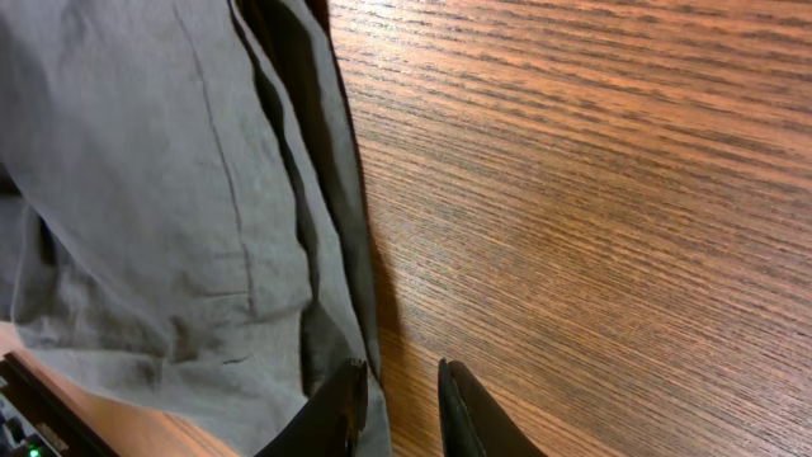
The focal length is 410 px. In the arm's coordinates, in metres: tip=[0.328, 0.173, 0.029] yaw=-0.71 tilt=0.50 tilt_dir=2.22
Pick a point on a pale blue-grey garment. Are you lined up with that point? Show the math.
Pale blue-grey garment: pixel (182, 240)
Spot straight below the gripper: (464, 300)
Error right in the picture ≈ -0.139 m
Error up in the picture ≈ -0.005 m (measured in the arm's xy plane; from this camera angle, the point appears above the landing spot)
Picture right, in the arm's axes = (cos(yaw), sin(yaw)) = (cos(-0.71), sin(-0.71)) = (0.758, -0.652)
Picture up, in the arm's axes = (-sin(yaw), cos(yaw)) = (0.652, 0.758)
Move = error right × picture right + error up × picture up = -0.139 × (0.758, -0.652) + (-0.005) × (0.652, 0.758) = (-0.109, 0.087) m
Goal = tip + move = (0.328, 0.173) + (-0.109, 0.087) = (0.219, 0.260) m
Distance to move = √((-0.109)² + 0.087²) = 0.139 m
Lined up (within 0.02 m)? 0.139 ≥ 0.02, so no
